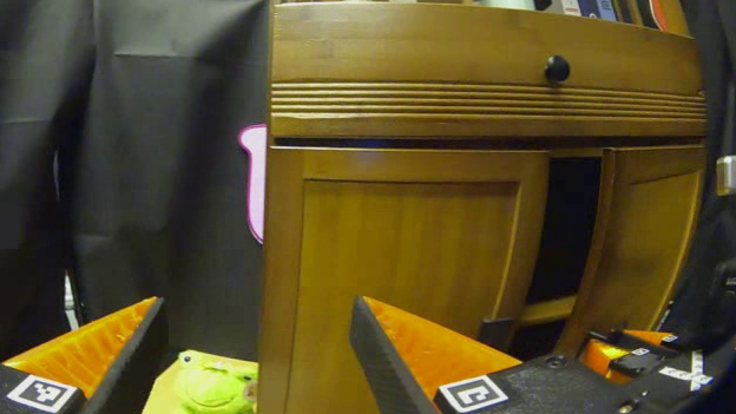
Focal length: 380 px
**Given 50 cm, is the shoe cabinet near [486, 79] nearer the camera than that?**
Yes

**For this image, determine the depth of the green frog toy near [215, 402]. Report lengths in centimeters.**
Approximately 46.8 cm.

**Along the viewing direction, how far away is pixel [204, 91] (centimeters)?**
It's roughly 59.1 cm from the lens.

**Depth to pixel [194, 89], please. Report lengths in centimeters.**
Looks like 57.6 cm.

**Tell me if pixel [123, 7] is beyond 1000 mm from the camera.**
No

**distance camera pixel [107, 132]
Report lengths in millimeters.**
517 mm.

